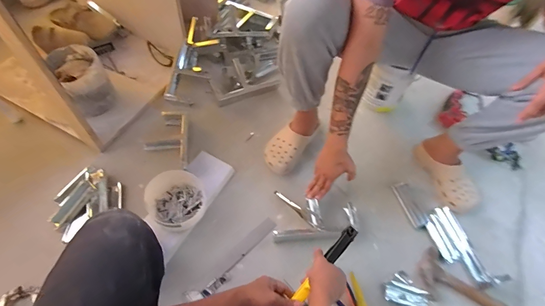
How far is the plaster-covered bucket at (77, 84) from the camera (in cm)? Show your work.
Endpoints: (59, 47), (104, 112)
Physical size ≈ 24.6 cm
Apparent size = sqrt((104 - 59)^2 + (112 - 47)^2) = 79 px
Focal length ≈ 300 px
Distance = focal length * physical size / apparent size = 300 * 24.6 / 79 = 93.4 cm
